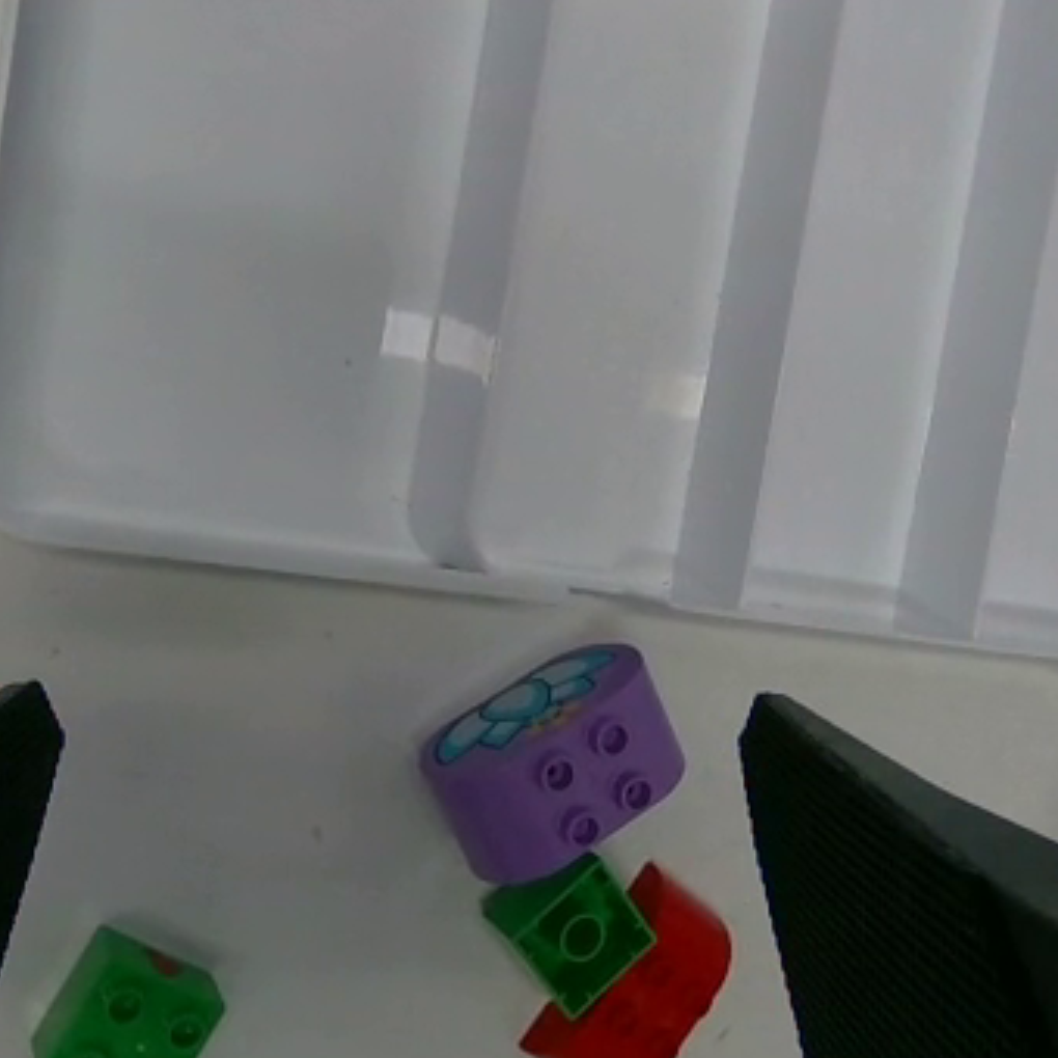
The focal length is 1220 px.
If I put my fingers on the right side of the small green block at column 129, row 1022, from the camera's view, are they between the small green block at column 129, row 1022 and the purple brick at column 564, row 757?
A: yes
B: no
A: yes
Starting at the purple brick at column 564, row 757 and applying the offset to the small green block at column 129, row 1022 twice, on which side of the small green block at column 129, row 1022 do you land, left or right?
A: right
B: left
B: left
